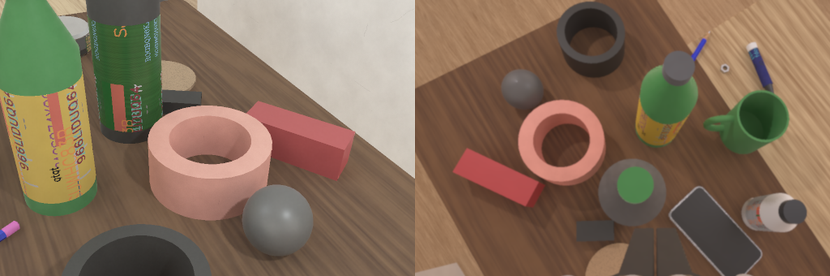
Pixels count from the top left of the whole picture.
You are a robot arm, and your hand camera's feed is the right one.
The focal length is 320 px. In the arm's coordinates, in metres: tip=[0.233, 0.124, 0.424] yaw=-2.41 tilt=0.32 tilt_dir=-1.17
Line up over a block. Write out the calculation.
Block: pixel (594, 231)
Going straight down, the gripper lands at: (629, 230)
Offset right in the image ≈ -0.049 m
Offset up in the image ≈ 0.001 m
Image right, in the arm's axes = (cos(yaw), sin(yaw)) = (cos(-2.41), sin(-2.41)) = (-0.744, -0.668)
Image up, in the arm's axes = (-sin(yaw), cos(yaw)) = (0.668, -0.744)
Move = offset right * image right + offset up * image up = -0.049 * (-0.744, -0.668) + 0.001 * (0.668, -0.744) = (0.037, 0.032) m
Goal = tip + move = (0.233, 0.124) + (0.037, 0.032) = (0.270, 0.156) m
Distance to move = sqrt(0.037^2 + 0.032^2) = 0.049 m
Already lined up (within 0.02 m)? 0.049 >= 0.02, so no
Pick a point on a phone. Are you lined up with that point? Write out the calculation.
Phone: pixel (714, 234)
Going straight down, the gripper lands at: (629, 230)
Offset right in the image ≈ 0.126 m
Offset up in the image ≈ -0.007 m
Image right, in the arm's axes = (cos(yaw), sin(yaw)) = (cos(-2.41), sin(-2.41)) = (-0.744, -0.668)
Image up, in the arm's axes = (-sin(yaw), cos(yaw)) = (0.668, -0.744)
Move = offset right * image right + offset up * image up = 0.126 * (-0.744, -0.668) + (-0.007) * (0.668, -0.744) = (-0.098, -0.079) m
Goal = tip + move = (0.233, 0.124) + (-0.098, -0.079) = (0.135, 0.045) m
Distance to move = sqrt((-0.098)^2 + (-0.079)^2) = 0.126 m
Lined up (within 0.02 m)? 0.126 >= 0.02, so no
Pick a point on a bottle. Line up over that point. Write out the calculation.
Bottle: pixel (632, 192)
Going straight down, the gripper lands at: (629, 230)
Offset right in the image ≈ -0.003 m
Offset up in the image ≈ 0.038 m
Image right, in the arm's axes = (cos(yaw), sin(yaw)) = (cos(-2.41), sin(-2.41)) = (-0.744, -0.668)
Image up, in the arm's axes = (-sin(yaw), cos(yaw)) = (0.668, -0.744)
Move = offset right * image right + offset up * image up = -0.003 * (-0.744, -0.668) + 0.038 * (0.668, -0.744) = (0.028, -0.026) m
Goal = tip + move = (0.233, 0.124) + (0.028, -0.026) = (0.261, 0.098) m
Distance to move = sqrt(0.028^2 + (-0.026)^2) = 0.038 m
Already lined up (within 0.02 m)? 0.038 >= 0.02, so no
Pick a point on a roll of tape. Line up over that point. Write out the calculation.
Roll of tape: pixel (547, 122)
Going straight down, the gripper lands at: (629, 230)
Offset right in the image ≈ -0.117 m
Offset up in the image ≈ 0.154 m
Image right, in the arm's axes = (cos(yaw), sin(yaw)) = (cos(-2.41), sin(-2.41)) = (-0.744, -0.668)
Image up, in the arm's axes = (-sin(yaw), cos(yaw)) = (0.668, -0.744)
Move = offset right * image right + offset up * image up = -0.117 * (-0.744, -0.668) + 0.154 * (0.668, -0.744) = (0.190, -0.036) m
Goal = tip + move = (0.233, 0.124) + (0.190, -0.036) = (0.423, 0.088) m
Distance to move = sqrt(0.190^2 + (-0.036)^2) = 0.193 m
Already lined up (within 0.02 m)? 0.193 >= 0.02, so no
